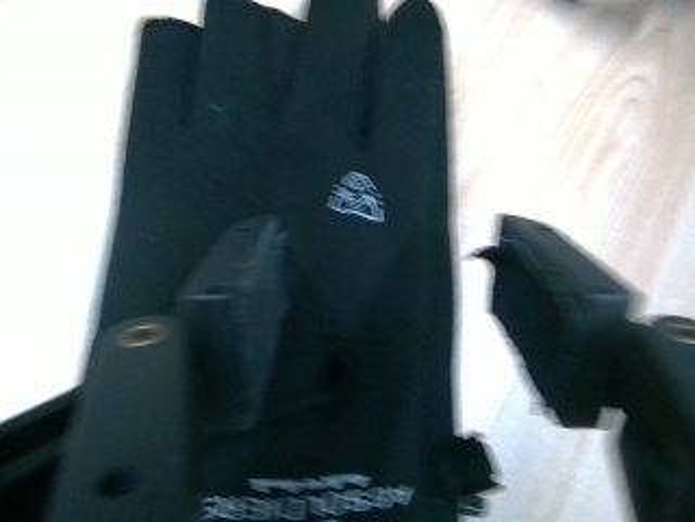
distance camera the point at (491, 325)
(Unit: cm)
The depth is 15.3 centimeters.
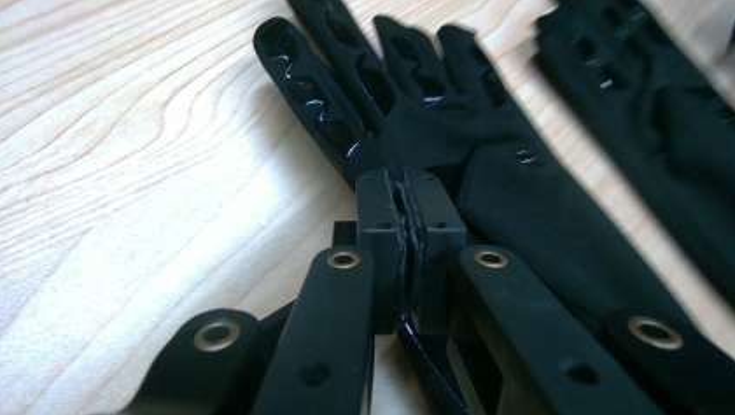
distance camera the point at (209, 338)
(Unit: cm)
The depth is 6.1 centimeters.
